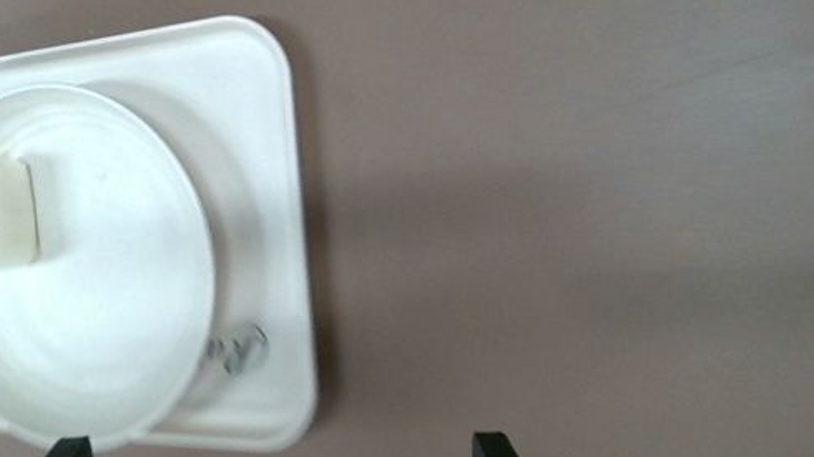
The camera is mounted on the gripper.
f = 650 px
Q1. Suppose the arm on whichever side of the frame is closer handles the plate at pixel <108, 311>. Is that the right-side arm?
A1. no

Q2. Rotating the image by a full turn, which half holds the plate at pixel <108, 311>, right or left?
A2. left

